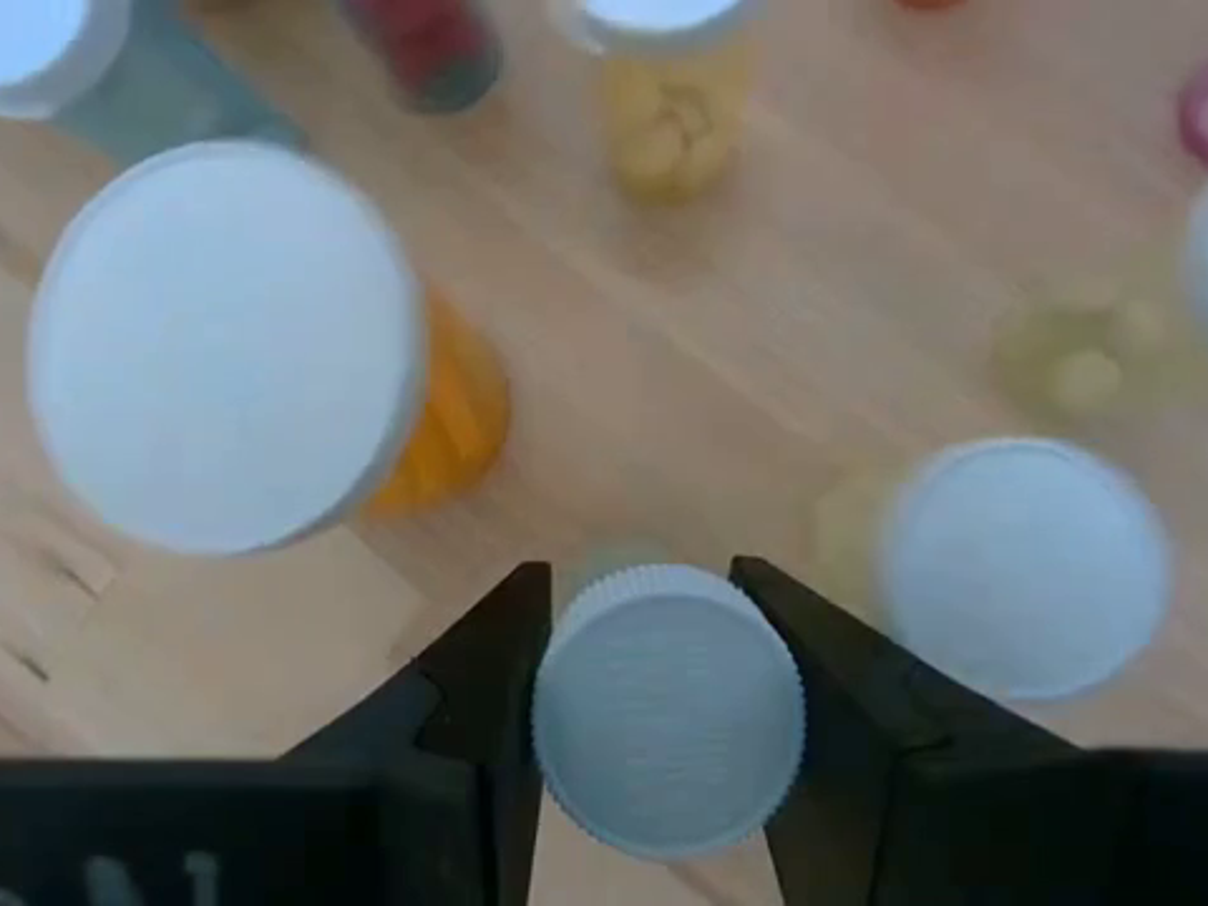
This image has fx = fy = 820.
Exchanging the pale yellowish bottle seen at (1025,567) with the small bottle seen at (665,705), does the small bottle seen at (665,705) travel toward the image's left or right side?
Answer: Right
Suppose the small bottle seen at (665,705) stays put and the pale yellowish bottle seen at (1025,567) is blown away from it. Would the pale yellowish bottle seen at (1025,567) drift to the right in the photo?
Answer: Yes
If the camera rolled a half turn around its lens axis, which side of the image would the amber bottle seen at (255,353) be on, right or left?
Answer: Right
